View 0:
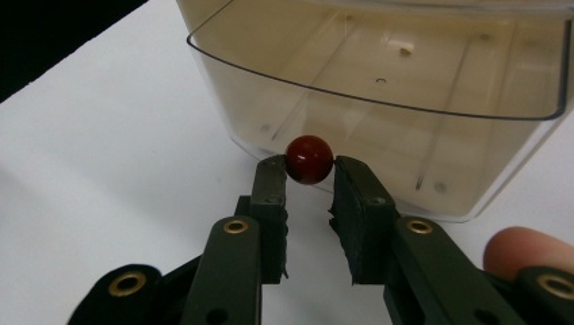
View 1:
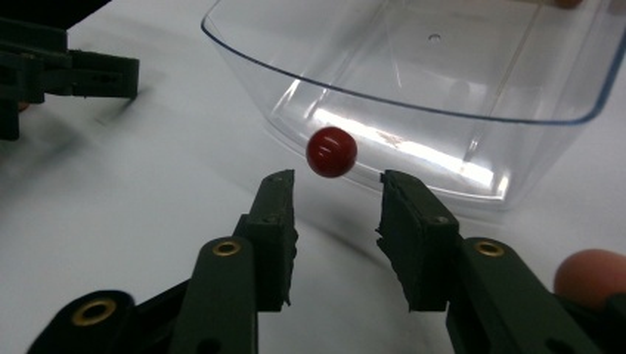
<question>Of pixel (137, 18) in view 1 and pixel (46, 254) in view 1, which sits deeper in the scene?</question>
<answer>pixel (137, 18) in view 1</answer>
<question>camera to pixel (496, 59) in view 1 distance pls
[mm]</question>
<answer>162</answer>
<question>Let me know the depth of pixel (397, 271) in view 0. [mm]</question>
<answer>70</answer>
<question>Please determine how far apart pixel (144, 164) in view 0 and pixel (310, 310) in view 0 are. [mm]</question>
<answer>136</answer>
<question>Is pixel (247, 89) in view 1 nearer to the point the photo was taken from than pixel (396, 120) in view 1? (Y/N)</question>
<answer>N</answer>
